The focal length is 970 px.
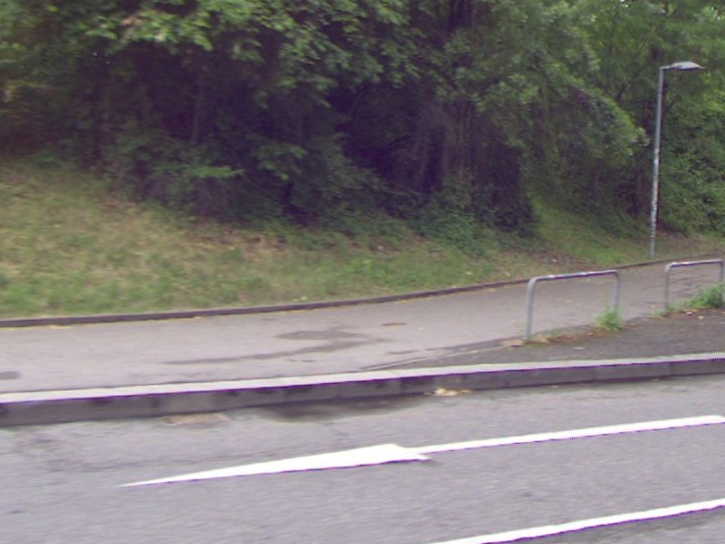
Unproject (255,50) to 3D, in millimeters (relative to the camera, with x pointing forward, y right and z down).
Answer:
(12212, -1358, -2708)

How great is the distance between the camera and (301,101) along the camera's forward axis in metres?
14.6

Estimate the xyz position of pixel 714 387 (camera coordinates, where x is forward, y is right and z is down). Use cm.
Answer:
(872, 318, 100)

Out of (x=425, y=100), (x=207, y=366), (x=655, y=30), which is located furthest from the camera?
(x=655, y=30)

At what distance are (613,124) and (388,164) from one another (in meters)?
4.78

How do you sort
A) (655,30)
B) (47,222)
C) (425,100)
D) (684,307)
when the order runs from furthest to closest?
(655,30) > (425,100) > (684,307) > (47,222)

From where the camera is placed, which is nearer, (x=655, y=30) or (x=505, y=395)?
(x=505, y=395)

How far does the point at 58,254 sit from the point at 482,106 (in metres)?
10.0

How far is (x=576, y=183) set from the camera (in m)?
27.5

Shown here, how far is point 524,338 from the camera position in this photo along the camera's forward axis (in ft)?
32.5

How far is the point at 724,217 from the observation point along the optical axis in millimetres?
30099

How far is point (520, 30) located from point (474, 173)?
471 centimetres

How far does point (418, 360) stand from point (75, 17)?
6.16 m

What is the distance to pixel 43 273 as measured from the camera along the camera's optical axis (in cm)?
1059

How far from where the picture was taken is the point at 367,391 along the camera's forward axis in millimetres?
8218

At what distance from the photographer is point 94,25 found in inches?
457

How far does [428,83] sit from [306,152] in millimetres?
6005

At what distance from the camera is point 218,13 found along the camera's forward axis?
11.8m

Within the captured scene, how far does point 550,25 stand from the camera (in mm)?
15746

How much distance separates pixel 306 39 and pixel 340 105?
3.36m

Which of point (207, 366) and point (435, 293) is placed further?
point (435, 293)

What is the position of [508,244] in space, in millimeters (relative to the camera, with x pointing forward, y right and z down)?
(18170, 2752, -492)

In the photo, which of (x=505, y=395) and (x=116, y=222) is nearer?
(x=505, y=395)
